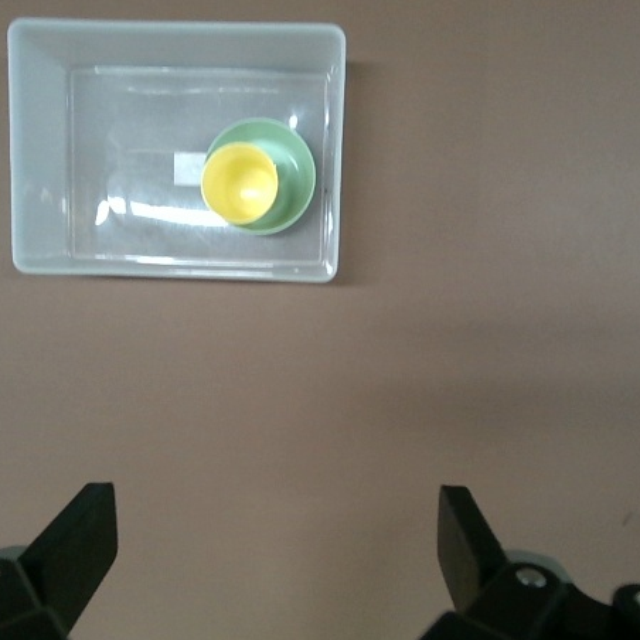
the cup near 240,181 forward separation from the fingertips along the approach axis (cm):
39.6
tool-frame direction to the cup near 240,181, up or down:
up
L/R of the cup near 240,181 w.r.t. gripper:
left
